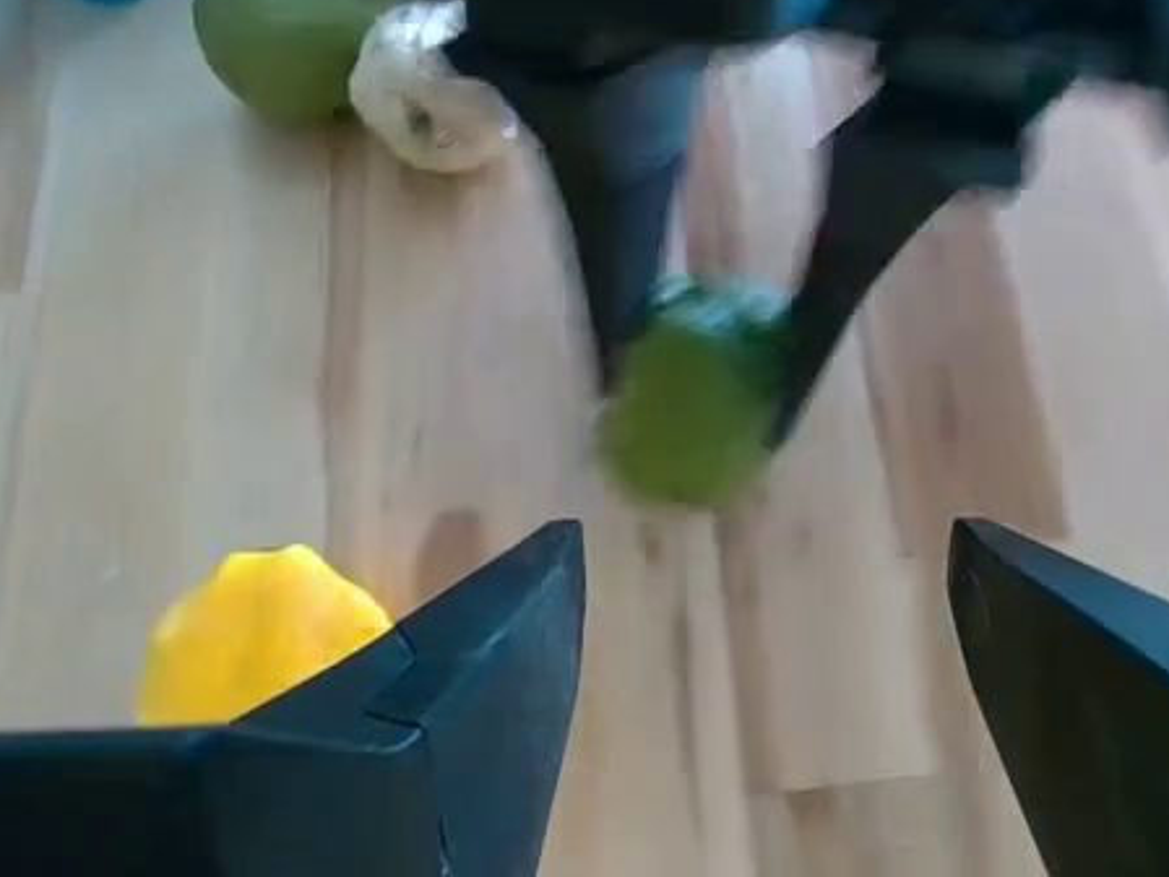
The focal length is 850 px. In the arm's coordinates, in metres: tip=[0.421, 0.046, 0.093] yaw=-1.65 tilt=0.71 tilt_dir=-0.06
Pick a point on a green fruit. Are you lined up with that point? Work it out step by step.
Green fruit: pixel (691, 412)
Going straight down, the gripper lands at: (756, 630)
Gap right in the picture ≈ -0.014 m
Gap up in the picture ≈ 0.038 m
Picture right, in the arm's axes = (cos(yaw), sin(yaw)) = (cos(-1.65), sin(-1.65)) = (-0.079, -0.997)
Picture up, in the arm's axes = (-sin(yaw), cos(yaw)) = (0.997, -0.079)
Move = gap right × picture right + gap up × picture up = -0.014 × (-0.079, -0.997) + 0.038 × (0.997, -0.079) = (0.039, 0.011) m
Goal = tip + move = (0.421, 0.046) + (0.039, 0.011) = (0.460, 0.057) m
Length of the move = √(0.039² + 0.011²) = 0.041 m
Lined up (within 0.02 m)? 0.041 ≥ 0.02, so no
